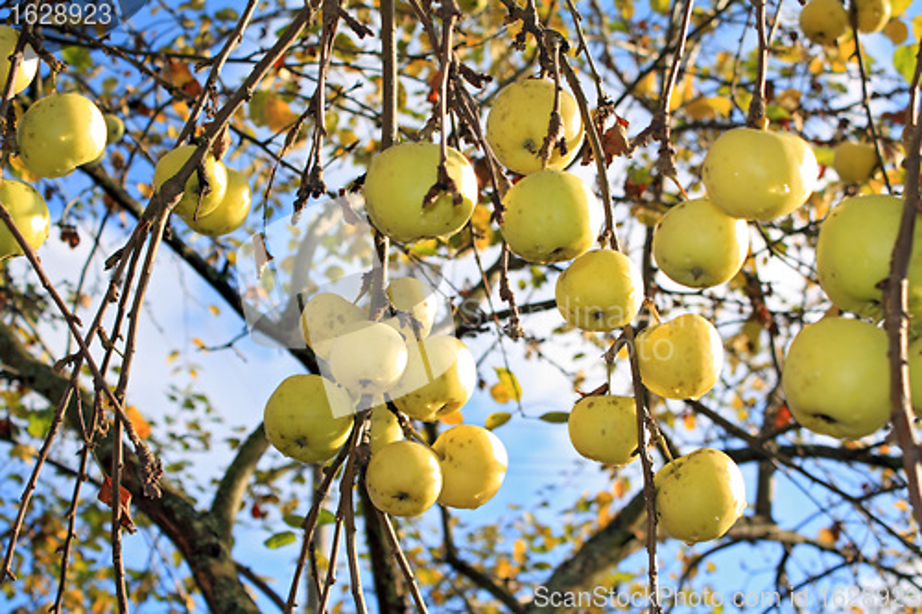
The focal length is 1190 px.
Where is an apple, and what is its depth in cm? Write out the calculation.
Location: (838, 378)
Endpoints: (830, 318), (845, 437)
Size in pixels = sqrt((845 - 830)^2 + (437 - 318)^2) = 120 px
Real size ≈ 6.6 cm
Distance from the camera = focal length * real size / size in pixels = 1190 * 6.6 / 120 = 65.5 cm
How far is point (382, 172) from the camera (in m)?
0.727
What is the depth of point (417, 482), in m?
0.761
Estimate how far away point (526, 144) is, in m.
0.803
